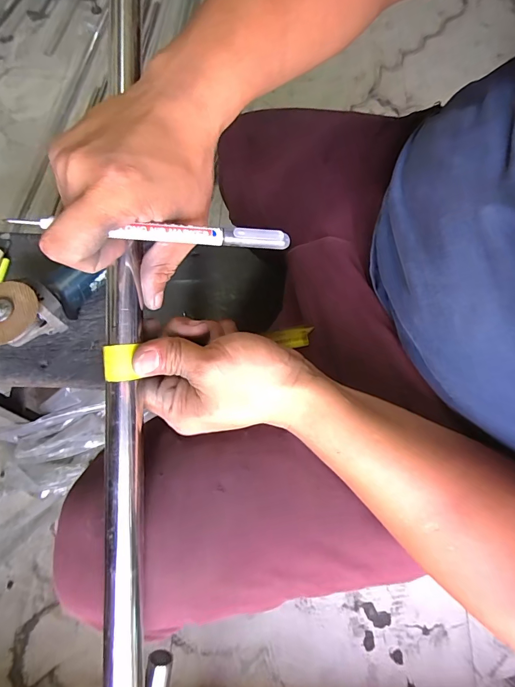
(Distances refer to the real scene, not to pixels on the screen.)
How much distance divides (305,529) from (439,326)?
180 millimetres

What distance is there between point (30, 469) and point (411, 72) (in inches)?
63.95

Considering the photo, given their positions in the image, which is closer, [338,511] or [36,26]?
[338,511]

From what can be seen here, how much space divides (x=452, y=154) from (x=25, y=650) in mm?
1076

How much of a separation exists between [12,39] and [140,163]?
1.71 meters

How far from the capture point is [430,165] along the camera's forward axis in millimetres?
294

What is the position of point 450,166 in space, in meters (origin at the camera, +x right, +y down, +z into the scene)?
(0.149, -0.138, 0.276)

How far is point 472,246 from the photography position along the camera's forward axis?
0.829 ft

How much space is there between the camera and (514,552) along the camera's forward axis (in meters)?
0.24

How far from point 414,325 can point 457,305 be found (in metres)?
0.04

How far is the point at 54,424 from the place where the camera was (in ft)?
2.74

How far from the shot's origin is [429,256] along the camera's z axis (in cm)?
28.0

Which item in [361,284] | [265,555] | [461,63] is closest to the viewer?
[265,555]

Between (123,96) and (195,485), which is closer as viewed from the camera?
(123,96)

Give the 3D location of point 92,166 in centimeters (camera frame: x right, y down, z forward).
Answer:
(-8.8, -9.6, 19.2)

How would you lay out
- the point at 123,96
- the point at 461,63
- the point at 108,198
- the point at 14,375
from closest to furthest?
the point at 108,198 < the point at 123,96 < the point at 14,375 < the point at 461,63

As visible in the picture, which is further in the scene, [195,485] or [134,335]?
[195,485]

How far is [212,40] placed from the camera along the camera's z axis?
0.22 metres

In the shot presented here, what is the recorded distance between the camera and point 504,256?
239mm

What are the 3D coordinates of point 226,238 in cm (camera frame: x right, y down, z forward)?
(-2.0, -7.0, 23.6)

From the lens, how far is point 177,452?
0.30 metres

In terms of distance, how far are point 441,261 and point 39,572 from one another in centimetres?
96.8

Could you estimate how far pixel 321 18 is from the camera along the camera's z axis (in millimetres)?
245
